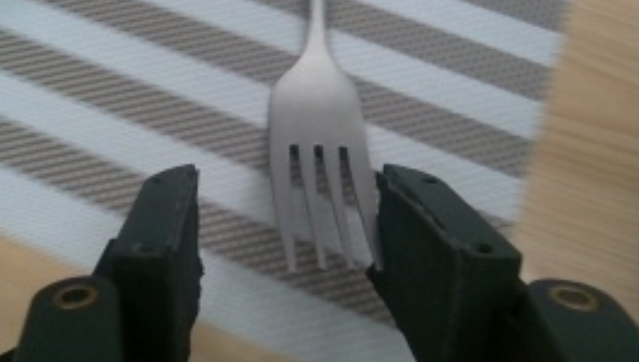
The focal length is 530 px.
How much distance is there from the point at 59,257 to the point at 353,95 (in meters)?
0.082

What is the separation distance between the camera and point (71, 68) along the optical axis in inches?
5.11

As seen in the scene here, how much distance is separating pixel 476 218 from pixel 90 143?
92mm

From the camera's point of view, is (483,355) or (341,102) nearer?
(483,355)

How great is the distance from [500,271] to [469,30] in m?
0.094

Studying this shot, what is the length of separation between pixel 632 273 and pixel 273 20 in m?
0.108

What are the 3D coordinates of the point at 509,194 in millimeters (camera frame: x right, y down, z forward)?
(46, 3, 136)

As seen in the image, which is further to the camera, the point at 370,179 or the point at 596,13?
the point at 596,13

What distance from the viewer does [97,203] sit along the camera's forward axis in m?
0.120

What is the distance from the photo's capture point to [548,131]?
143 mm

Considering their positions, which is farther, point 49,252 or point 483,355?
point 49,252

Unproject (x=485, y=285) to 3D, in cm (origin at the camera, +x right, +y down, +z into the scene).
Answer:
(2.2, 1.4, 7.4)

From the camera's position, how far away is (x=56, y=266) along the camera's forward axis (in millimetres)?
114

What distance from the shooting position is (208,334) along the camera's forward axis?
11.5 centimetres

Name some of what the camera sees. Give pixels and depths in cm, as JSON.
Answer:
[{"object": "striped placemat", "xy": [34, 47], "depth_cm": 13.0}, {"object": "fork", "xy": [317, 102], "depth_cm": 13.4}]

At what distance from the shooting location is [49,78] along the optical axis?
0.128 m

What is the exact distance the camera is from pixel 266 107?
134 millimetres

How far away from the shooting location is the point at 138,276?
2.65 inches
